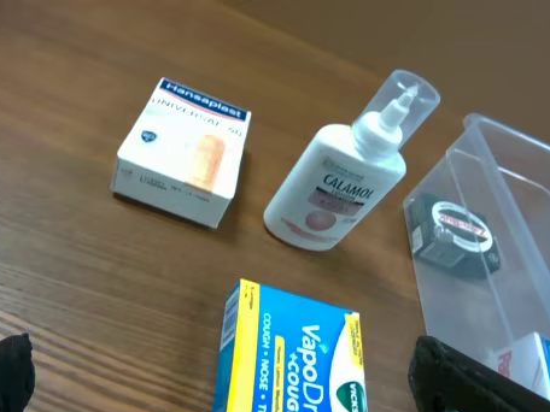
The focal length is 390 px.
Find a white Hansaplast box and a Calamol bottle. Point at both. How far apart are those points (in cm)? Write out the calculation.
White Hansaplast box: at (179, 158), depth ≈ 26.2 cm
Calamol bottle: at (347, 172), depth ≈ 23.9 cm
Gap in the image plane ≈ 10.7 cm
Depth gap = 26.2 - 23.9 = 2.3 cm
Total distance = sqrt(gap in the image plane^2 + depth gap^2) = sqrt(10.7^2 + 2.3^2) = 10.9 cm
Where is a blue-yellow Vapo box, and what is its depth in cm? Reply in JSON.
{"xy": [291, 372], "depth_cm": 20.3}
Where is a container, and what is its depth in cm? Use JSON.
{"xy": [521, 290], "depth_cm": 22.1}
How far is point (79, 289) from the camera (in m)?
0.225
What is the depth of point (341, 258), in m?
0.312
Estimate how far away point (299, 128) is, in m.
0.413
